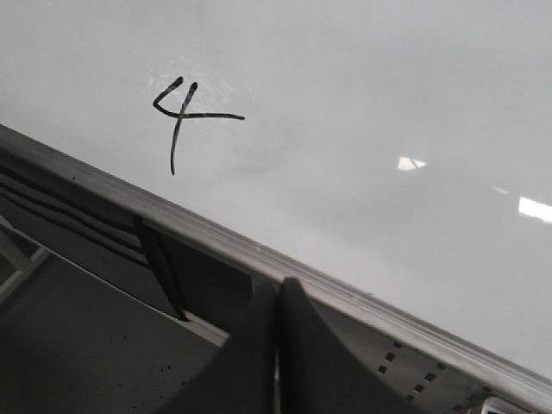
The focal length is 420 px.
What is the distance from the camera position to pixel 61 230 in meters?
0.603

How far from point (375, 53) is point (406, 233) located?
0.107 metres

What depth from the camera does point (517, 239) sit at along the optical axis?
0.765 feet

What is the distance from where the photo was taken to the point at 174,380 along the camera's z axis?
102.6 centimetres

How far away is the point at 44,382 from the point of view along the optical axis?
1034 mm

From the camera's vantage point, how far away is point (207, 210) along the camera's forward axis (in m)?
0.306

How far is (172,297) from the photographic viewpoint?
607 millimetres

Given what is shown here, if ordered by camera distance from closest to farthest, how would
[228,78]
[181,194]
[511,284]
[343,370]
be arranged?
1. [343,370]
2. [511,284]
3. [228,78]
4. [181,194]

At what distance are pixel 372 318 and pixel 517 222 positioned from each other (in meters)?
0.102

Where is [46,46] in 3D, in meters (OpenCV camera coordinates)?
(-0.186, -0.121, 0.339)

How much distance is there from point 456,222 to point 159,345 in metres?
0.996

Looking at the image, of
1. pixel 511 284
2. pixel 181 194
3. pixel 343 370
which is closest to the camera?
pixel 343 370

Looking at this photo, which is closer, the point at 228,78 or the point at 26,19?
the point at 228,78

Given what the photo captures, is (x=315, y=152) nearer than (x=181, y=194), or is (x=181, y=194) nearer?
(x=315, y=152)

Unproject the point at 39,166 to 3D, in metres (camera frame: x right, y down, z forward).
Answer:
(-0.200, -0.027, 0.355)

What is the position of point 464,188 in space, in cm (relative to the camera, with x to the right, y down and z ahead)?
(10.4, -0.5, 24.0)

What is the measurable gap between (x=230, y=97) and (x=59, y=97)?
0.154 meters

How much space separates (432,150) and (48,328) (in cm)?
117.0

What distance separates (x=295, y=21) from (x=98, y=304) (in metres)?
1.089

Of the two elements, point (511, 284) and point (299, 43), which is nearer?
point (511, 284)

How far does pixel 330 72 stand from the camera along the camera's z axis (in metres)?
0.259

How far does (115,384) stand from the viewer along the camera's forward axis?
3.365 ft

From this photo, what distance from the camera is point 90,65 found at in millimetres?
325
